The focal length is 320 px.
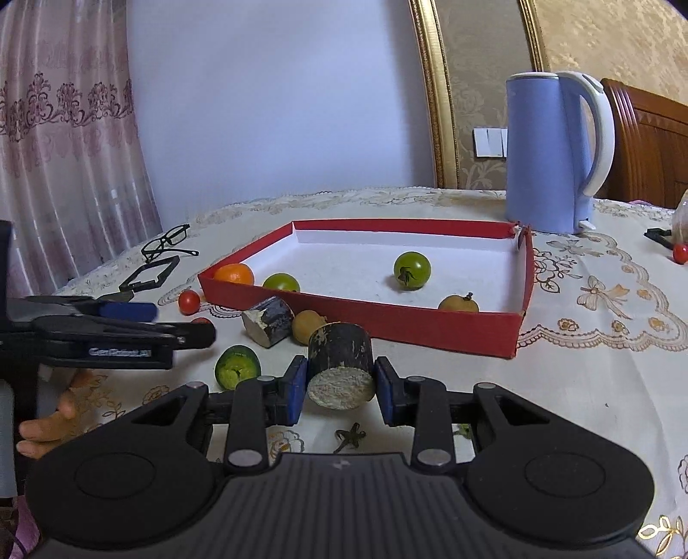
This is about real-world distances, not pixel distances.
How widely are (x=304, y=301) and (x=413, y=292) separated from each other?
10.5 centimetres

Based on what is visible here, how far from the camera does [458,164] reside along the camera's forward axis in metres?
0.897

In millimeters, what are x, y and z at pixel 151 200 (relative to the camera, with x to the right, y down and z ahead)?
(-892, -410, 1303)

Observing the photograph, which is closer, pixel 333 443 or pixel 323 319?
pixel 333 443

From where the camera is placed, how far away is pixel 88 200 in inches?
39.64

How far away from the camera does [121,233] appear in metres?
1.194

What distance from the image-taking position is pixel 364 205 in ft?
2.083

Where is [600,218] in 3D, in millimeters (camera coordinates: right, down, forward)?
(455, -120, 414)

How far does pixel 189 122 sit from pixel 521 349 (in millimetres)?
1394

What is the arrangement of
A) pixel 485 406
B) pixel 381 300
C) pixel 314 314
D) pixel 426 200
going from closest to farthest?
pixel 485 406, pixel 314 314, pixel 381 300, pixel 426 200

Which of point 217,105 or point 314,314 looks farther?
point 217,105

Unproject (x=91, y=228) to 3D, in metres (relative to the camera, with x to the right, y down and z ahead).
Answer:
(-1.036, -0.244, 1.034)

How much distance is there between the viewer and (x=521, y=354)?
19.4 cm

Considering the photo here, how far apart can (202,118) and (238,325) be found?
117.5 centimetres

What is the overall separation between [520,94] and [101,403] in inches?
23.85

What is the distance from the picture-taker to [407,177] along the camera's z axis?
41.23 inches

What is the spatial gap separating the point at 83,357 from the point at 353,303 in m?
0.179

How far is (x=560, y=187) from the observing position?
35.3 centimetres

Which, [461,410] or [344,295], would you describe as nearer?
[461,410]

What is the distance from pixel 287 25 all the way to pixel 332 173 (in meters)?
0.609

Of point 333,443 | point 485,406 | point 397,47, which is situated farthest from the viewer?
point 397,47

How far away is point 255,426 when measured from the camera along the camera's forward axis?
68 mm

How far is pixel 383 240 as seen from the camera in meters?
0.410
